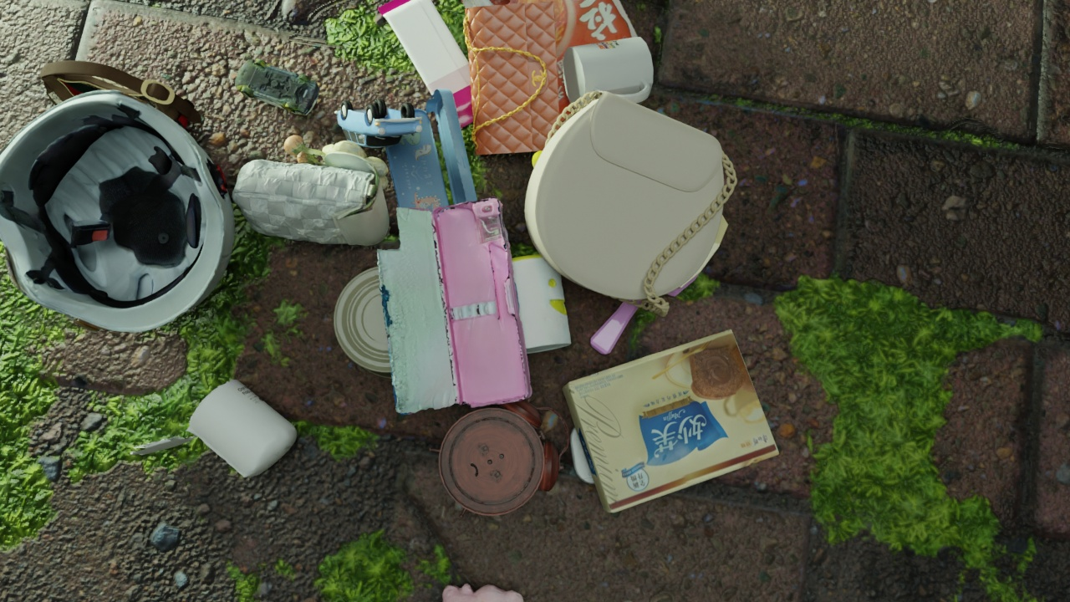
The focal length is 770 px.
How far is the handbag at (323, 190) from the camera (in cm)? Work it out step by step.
Opposite edges: (233, 189), (387, 206)
Real size ≈ 18.4 cm
Size in pixels = √((387 - 233)² + (206 - 189)²) = 155 px
Distance from the camera = focal length × real size / size in pixels = 770 × 18.4 / 155 = 91.4 cm
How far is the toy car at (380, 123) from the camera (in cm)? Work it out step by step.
Opposite edges: (335, 114), (425, 114)
Real size ≈ 10.6 cm
Size in pixels = 425 - 335 = 90 px
Distance from the camera = focal length × real size / size in pixels = 770 × 10.6 / 90 = 90.7 cm
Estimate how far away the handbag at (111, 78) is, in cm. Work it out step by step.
Opposite edges: (39, 76), (198, 111)
Real size ≈ 19.1 cm
Size in pixels = √((198 - 39)² + (111 - 76)²) = 163 px
Distance from the camera = focal length × real size / size in pixels = 770 × 19.1 / 163 = 90.2 cm
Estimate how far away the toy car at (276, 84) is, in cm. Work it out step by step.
Opposite edges: (237, 71), (316, 100)
Real size ≈ 10.6 cm
Size in pixels = √((316 - 237)² + (100 - 71)²) = 84 px
Distance from the camera = focal length × real size / size in pixels = 770 × 10.6 / 84 = 97.2 cm
